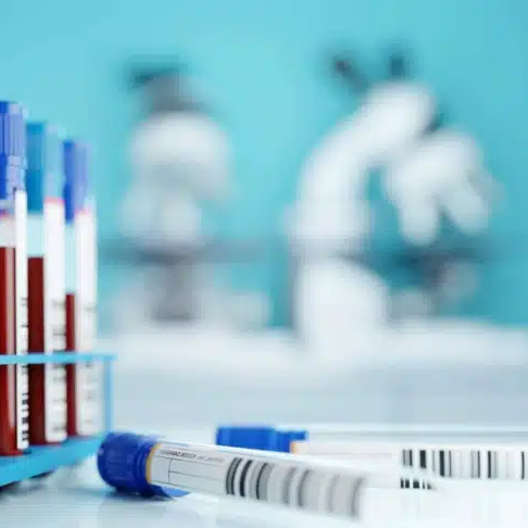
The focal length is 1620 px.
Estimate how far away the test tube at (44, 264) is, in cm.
45.8
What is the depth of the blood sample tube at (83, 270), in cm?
48.6
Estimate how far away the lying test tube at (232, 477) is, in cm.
39.1
